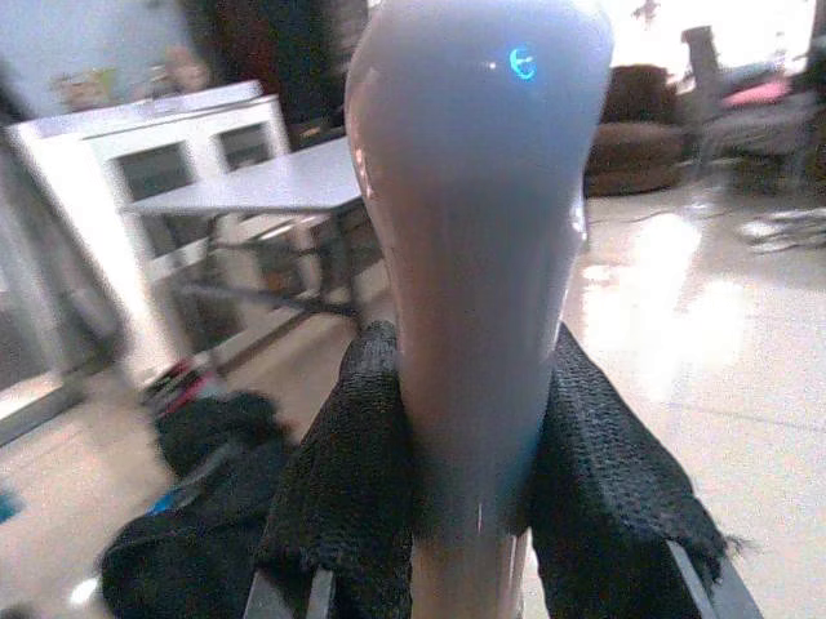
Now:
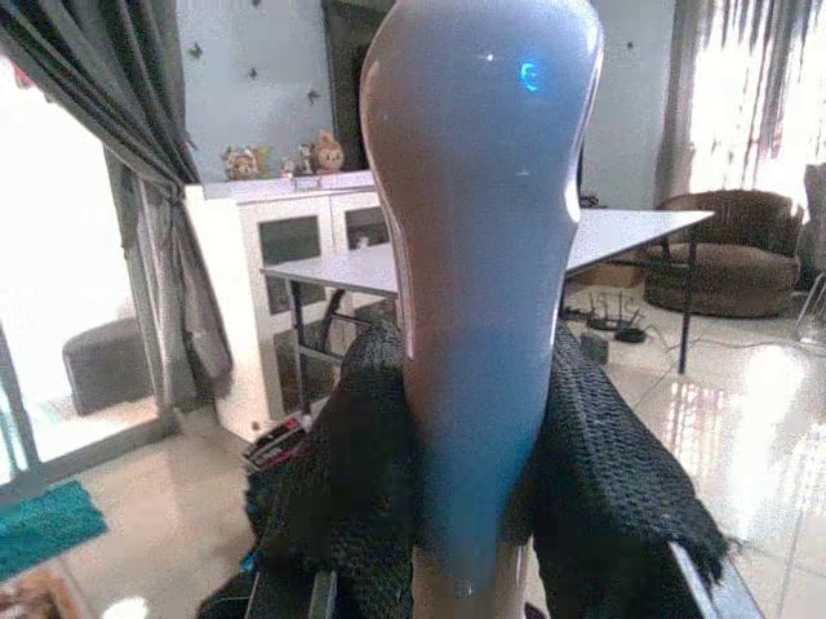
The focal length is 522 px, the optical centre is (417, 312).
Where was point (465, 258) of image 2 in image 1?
moved
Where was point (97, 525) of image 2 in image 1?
[6, 510]
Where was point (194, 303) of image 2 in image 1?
[61, 260]
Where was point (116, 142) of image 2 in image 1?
out of view
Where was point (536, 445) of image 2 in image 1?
on the gripper
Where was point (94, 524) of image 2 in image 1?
[5, 509]
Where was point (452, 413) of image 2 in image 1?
moved
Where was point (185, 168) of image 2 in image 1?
[10, 104]
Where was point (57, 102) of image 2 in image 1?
out of view
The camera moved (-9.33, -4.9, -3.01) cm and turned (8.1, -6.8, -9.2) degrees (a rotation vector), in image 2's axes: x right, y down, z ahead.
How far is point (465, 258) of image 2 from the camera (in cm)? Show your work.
Match in image 1: it moved, so can't triangulate
Depth ≈ 5.8 cm
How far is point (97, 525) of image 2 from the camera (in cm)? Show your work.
Match in image 1: (6, 510)
Lens distortion: small
With the camera's turn undone = (6, 510) rotated by (-8.1, 6.8, 9.2) degrees = (49, 515)
Disparity in x = 49 - 97 = -48 px
Pixels from centre = 49 - 417 = -368 px
Depth = (focal length × move right - pixels from centre × move ahead) / disparity = (522 × (-9.33) - (-368) × (-3.01)) / (-48) = (-4870.26 - 1107.68) / (-48) = -5977.94 / (-48) = 124.5 cm
